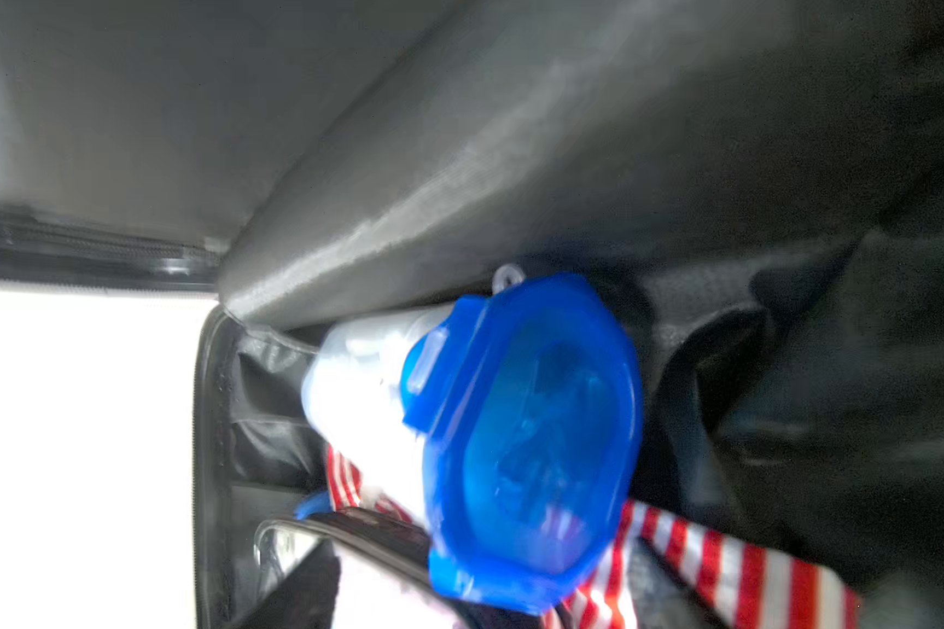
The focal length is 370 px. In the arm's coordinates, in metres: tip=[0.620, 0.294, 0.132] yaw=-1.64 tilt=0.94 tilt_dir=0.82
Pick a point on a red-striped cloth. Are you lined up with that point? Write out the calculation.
Red-striped cloth: at (784, 602)
Going straight down, the gripper lands at: (472, 556)
Offset right in the image ≈ 0.057 m
Offset up in the image ≈ -0.005 m
Image right, in the arm's axes = (cos(yaw), sin(yaw)) = (cos(-1.64), sin(-1.64)) = (-0.069, -0.998)
Image up, in the arm's axes = (-sin(yaw), cos(yaw)) = (0.998, -0.069)
Move = offset right · image right + offset up · image up = 0.057 · (-0.069, -0.998) + (-0.005) · (0.998, -0.069) = (-0.009, -0.057) m
Target = tip + move = (0.620, 0.294) + (-0.009, -0.057) = (0.611, 0.237) m
Length of the move = √((-0.009)² + (-0.057)²) = 0.058 m
Lined up (within 0.02 m)? 0.058 ≥ 0.02, so no
